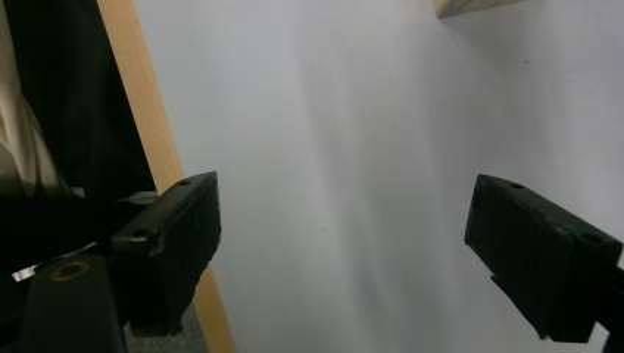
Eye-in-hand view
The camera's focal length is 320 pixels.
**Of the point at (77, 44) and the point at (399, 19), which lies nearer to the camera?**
Going with the point at (399, 19).

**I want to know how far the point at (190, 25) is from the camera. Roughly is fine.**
190mm from the camera.

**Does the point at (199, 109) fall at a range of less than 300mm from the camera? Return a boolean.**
true

